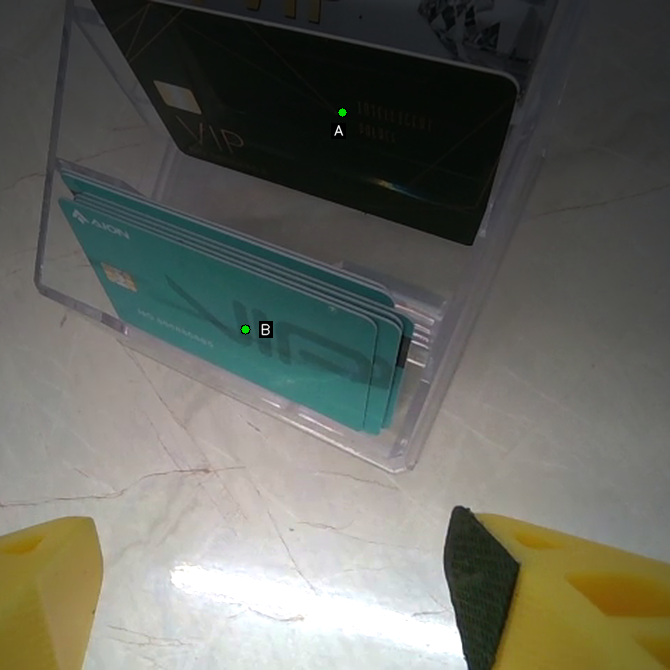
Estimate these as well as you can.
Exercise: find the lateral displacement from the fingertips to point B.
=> Left by 0.7 cm
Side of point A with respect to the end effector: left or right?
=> Right
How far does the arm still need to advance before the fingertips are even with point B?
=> About 5.6 cm
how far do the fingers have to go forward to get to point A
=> About 4.5 cm
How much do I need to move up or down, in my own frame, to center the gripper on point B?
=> Up by 1.3 cm
